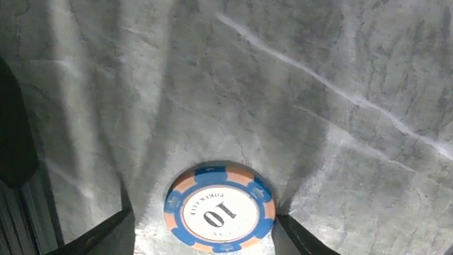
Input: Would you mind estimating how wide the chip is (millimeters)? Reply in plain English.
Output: About 39 mm, judging by the image.
